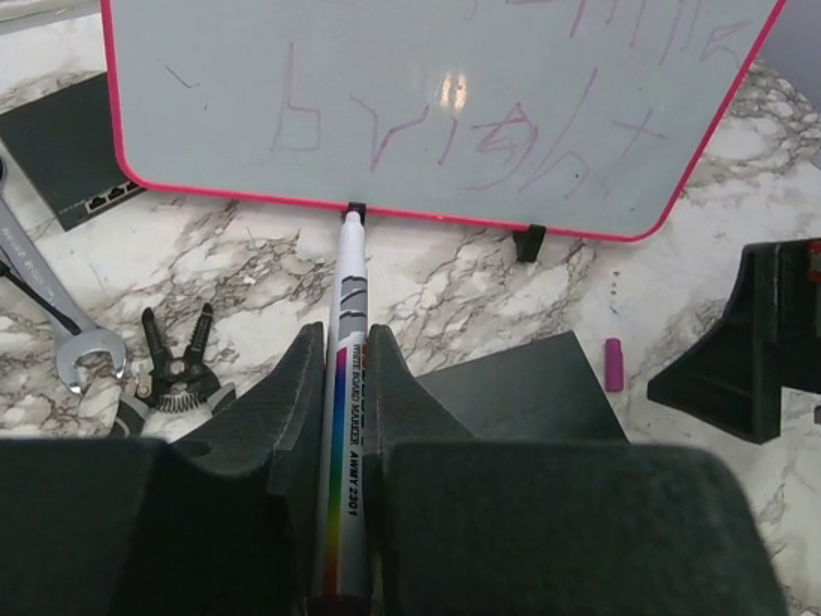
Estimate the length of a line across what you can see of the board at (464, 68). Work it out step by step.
Physical span ≈ 42.0 cm
Endpoints: (109, 68), (745, 68)
Span in the image = 745 - 109 = 636 px
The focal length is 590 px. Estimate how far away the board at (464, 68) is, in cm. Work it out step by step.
Depth = focal length * physical span / span in the image = 590 * 42.0 / 636 = 39.0 cm
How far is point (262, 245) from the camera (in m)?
0.440
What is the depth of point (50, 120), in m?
0.431
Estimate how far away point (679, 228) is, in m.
0.522
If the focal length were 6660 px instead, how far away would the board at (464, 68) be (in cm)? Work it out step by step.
Depth = focal length * physical span / span in the image = 6660 * 42.0 / 636 = 439.8 cm
